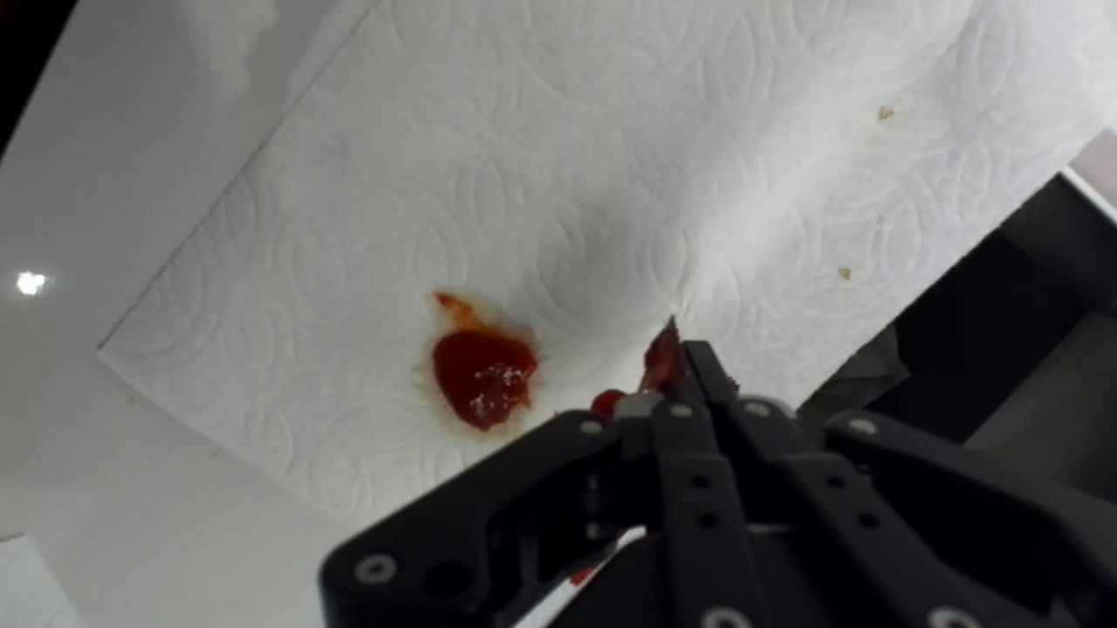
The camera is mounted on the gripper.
Operator: For a person standing opposite the camera and facing it, which side of the red blob is the red sachet seen at [664, 358] on from their point of view, right or left?
Robot: left
Operator: Along the image's horizontal, which way should someone push the red sachet seen at [664, 358] to move it toward the red blob, right or left?
Robot: left
